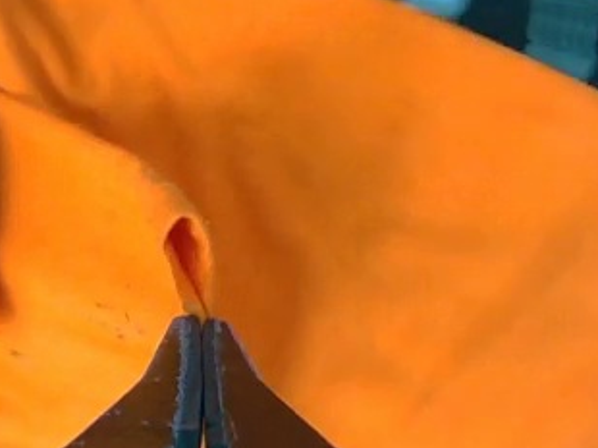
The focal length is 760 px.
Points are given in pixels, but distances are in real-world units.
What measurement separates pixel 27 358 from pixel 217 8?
4.41 inches

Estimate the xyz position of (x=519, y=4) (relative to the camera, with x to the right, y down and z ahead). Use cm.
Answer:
(5.6, -5.6, 20.2)

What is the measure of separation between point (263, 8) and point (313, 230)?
0.06m

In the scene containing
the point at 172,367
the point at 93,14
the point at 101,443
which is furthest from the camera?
the point at 93,14

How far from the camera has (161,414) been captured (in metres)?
0.10

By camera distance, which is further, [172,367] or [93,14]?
[93,14]

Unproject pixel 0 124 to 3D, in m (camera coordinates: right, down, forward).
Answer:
(-0.080, -0.027, 0.196)

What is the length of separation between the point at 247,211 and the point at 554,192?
0.261 ft

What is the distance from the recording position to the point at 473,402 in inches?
8.15

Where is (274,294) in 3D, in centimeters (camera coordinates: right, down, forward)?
(-0.7, 1.9, 20.9)

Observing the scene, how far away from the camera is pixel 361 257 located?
21.0 centimetres

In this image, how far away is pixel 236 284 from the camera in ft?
0.68

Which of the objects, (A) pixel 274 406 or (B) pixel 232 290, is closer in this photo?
(A) pixel 274 406

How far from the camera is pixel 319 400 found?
210 mm

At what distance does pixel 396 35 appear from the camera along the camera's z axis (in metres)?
0.20

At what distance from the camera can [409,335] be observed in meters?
0.21

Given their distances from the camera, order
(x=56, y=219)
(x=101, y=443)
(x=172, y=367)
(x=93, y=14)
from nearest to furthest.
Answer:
(x=101, y=443) < (x=172, y=367) < (x=56, y=219) < (x=93, y=14)

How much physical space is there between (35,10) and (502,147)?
0.440 feet

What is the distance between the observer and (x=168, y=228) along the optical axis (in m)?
0.17

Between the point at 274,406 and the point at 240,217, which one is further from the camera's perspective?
the point at 240,217

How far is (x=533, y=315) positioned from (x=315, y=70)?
8.6cm

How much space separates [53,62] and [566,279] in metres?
0.15

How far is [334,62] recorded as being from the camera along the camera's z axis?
8.12 inches
